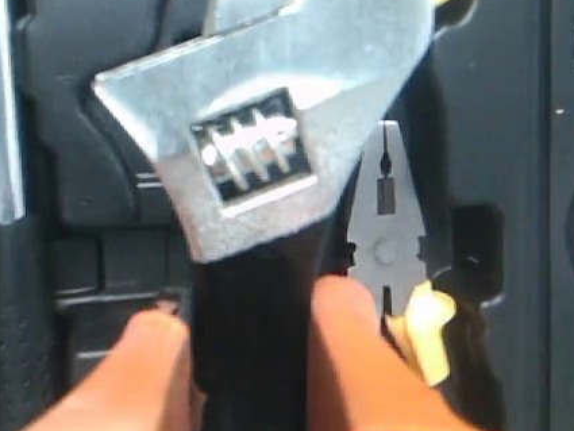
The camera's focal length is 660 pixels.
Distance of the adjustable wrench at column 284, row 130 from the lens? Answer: 9.5 centimetres.
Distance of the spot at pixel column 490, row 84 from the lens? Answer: 19.7 centimetres.
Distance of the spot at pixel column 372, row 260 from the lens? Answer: 20.6 centimetres.
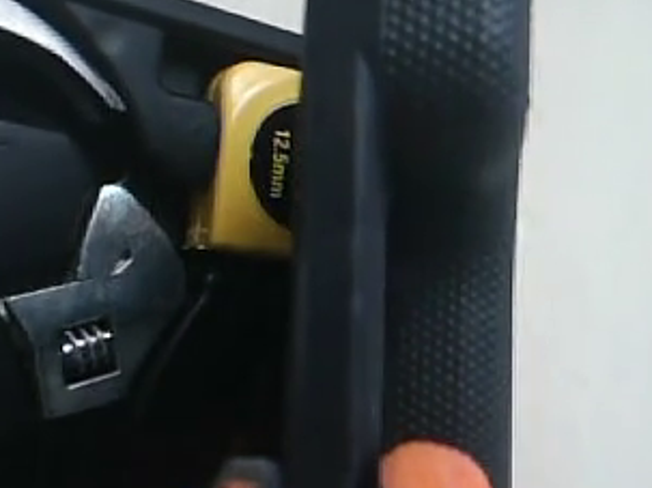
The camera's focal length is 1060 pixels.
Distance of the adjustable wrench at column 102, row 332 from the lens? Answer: 27.0 centimetres.
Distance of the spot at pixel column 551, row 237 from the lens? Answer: 43.6 centimetres.
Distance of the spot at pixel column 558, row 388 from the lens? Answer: 42.5 centimetres.
